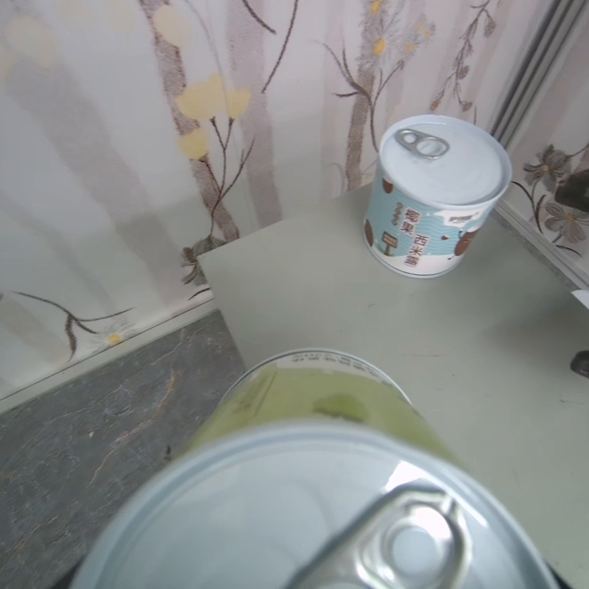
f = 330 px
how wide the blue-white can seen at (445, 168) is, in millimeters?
Looks like 67 millimeters.

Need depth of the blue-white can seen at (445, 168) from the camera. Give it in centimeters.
Maybe 18.8 centimeters.

